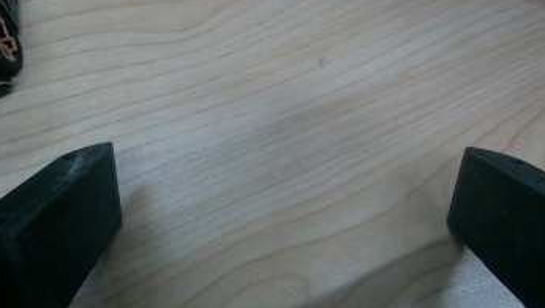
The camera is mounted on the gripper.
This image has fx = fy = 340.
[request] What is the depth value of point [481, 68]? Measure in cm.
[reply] 12
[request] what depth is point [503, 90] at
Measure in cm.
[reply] 12
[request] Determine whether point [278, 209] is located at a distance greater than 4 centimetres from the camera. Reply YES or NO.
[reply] YES
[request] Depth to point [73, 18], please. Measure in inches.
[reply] 5
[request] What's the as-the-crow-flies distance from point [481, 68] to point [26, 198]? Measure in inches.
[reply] 5
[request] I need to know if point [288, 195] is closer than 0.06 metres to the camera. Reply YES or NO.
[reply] NO
